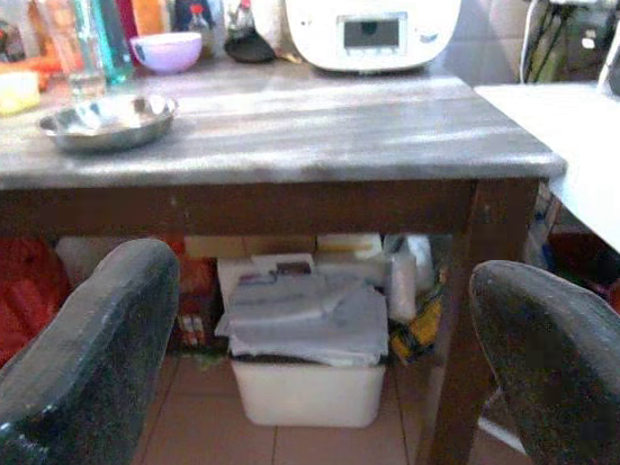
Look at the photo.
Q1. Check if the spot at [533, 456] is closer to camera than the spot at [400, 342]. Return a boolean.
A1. True

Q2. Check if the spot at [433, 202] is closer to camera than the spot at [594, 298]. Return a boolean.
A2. False

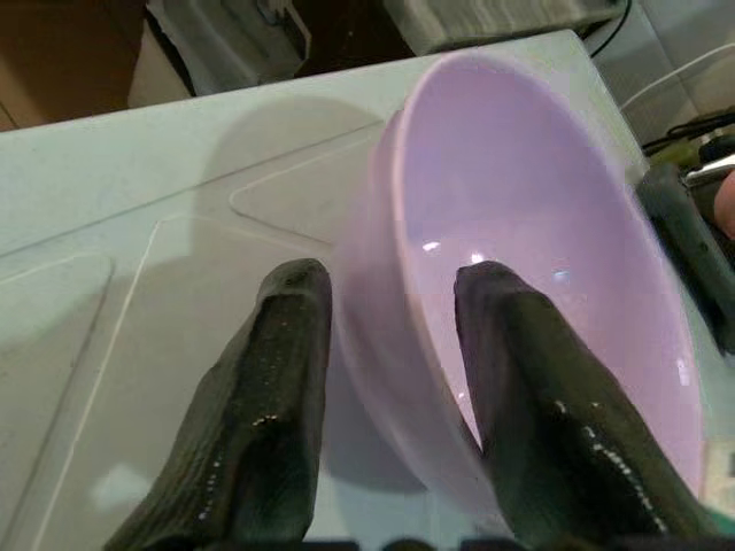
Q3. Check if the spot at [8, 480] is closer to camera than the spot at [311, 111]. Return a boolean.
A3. True

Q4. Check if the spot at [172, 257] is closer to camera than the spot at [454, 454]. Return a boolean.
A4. False

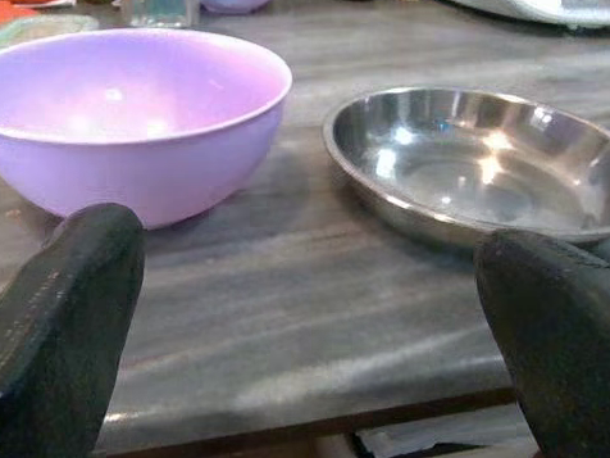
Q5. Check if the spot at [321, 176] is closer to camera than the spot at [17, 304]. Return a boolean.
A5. False

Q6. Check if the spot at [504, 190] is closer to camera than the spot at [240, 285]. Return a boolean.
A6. False

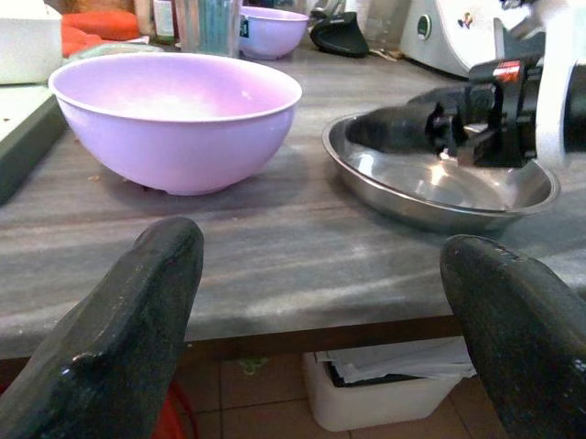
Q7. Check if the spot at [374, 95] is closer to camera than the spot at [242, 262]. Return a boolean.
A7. False

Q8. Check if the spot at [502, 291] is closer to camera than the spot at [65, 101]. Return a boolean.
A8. True

